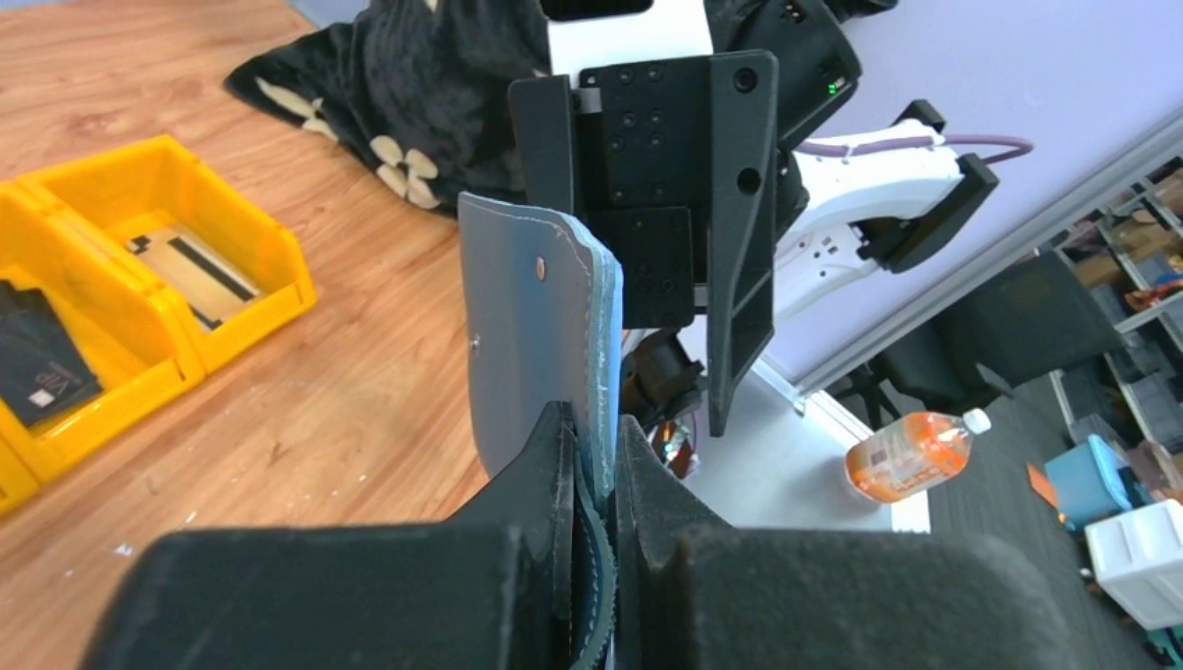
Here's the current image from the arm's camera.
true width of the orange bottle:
102 mm
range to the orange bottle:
840 mm
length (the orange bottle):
208 mm
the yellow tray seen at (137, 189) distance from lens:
514 mm
